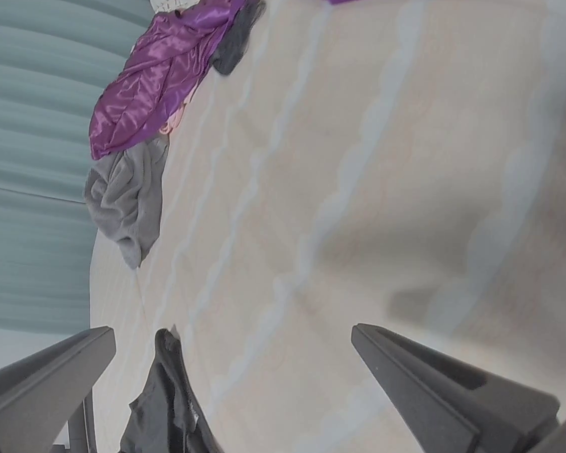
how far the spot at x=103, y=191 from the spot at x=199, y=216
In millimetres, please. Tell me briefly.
~213 millimeters

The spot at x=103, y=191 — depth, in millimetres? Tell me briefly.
Depth: 343 millimeters.

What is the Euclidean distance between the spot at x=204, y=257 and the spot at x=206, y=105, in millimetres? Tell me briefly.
roughly 189 millimeters

